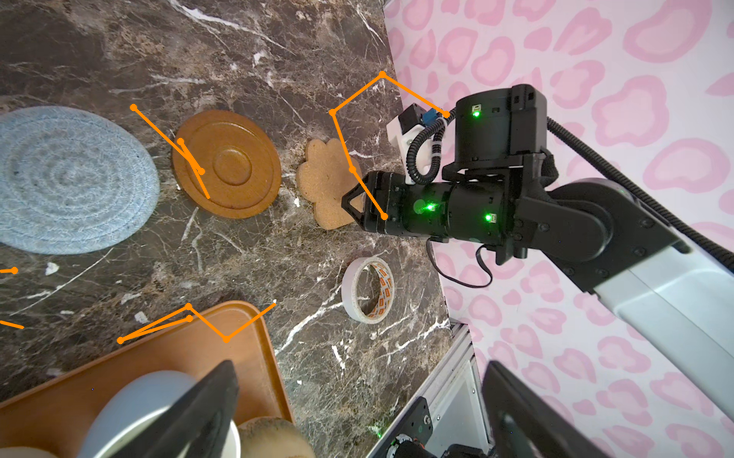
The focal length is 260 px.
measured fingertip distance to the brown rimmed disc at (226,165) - 26 centimetres
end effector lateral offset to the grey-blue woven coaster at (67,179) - 22 centimetres left
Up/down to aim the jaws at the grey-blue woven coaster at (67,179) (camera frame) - up
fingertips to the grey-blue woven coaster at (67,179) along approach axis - 13 centimetres
